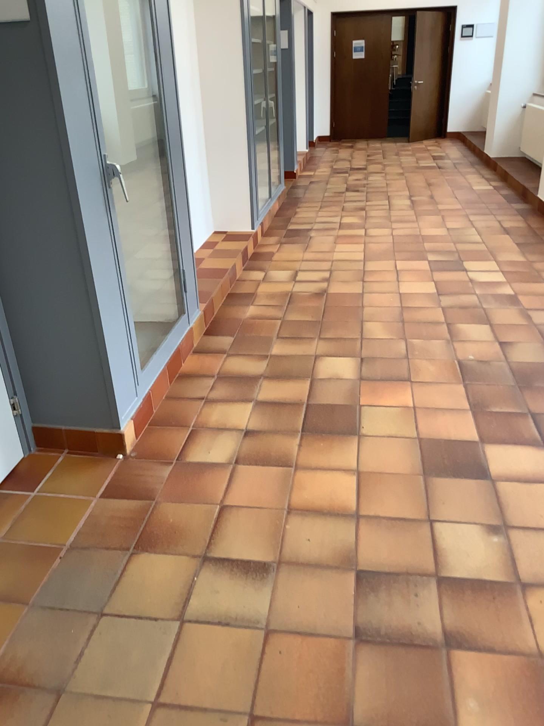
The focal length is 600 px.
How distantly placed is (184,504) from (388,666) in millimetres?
926

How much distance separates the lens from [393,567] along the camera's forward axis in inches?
74.8

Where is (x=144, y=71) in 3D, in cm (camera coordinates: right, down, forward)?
(-61, -137, 290)

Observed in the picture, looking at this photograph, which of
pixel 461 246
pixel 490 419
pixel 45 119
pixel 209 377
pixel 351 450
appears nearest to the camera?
pixel 45 119

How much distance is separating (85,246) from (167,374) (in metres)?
1.06

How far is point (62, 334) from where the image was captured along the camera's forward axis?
2.33m

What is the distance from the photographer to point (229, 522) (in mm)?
2119

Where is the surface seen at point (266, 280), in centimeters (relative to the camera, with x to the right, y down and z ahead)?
(-3, -54, 440)

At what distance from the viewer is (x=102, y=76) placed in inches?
115

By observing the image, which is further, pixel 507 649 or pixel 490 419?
pixel 490 419

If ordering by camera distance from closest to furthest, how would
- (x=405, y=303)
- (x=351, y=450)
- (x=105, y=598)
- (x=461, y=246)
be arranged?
1. (x=105, y=598)
2. (x=351, y=450)
3. (x=405, y=303)
4. (x=461, y=246)

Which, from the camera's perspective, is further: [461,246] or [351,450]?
[461,246]

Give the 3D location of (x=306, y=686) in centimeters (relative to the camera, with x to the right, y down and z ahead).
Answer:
(9, 86, 155)

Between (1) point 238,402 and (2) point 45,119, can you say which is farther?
(1) point 238,402

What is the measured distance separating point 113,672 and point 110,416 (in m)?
1.07

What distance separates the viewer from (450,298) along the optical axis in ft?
13.1

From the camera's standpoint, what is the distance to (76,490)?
230 cm

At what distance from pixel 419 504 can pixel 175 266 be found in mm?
1968

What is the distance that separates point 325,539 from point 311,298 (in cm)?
230

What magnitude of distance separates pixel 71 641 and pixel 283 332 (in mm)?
2222

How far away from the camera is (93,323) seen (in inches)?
90.4

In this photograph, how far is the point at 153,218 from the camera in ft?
10.5

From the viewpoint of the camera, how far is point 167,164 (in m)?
3.18
